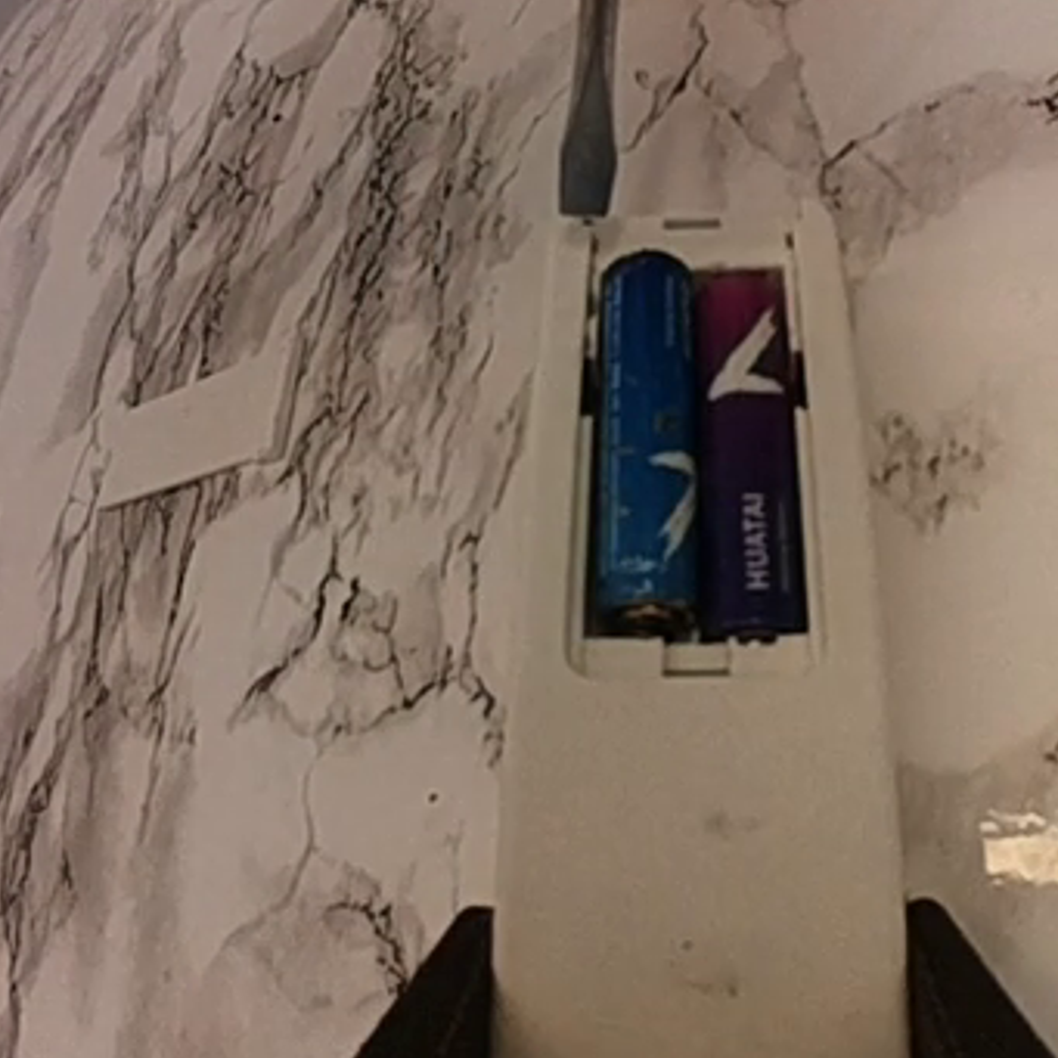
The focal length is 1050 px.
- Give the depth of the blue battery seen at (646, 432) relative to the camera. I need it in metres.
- ~0.106 metres
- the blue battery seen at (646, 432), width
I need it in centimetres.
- ~1.0 centimetres
